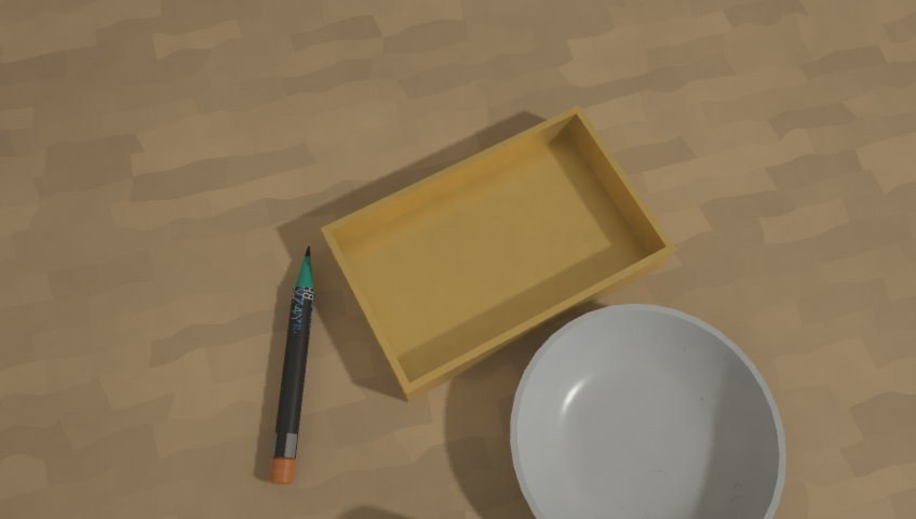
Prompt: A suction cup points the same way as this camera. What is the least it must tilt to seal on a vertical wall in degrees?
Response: 70°.

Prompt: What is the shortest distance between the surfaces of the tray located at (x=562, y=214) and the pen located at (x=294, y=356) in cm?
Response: 0.8 cm.

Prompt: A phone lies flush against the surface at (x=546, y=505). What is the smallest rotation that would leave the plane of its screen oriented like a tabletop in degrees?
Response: 55°.

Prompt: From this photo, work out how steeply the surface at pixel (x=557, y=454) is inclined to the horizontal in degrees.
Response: 25°.

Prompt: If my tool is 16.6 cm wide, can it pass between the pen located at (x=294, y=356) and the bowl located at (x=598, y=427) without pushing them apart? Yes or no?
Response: No.

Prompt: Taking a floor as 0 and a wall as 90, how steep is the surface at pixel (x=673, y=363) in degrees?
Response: 36°.

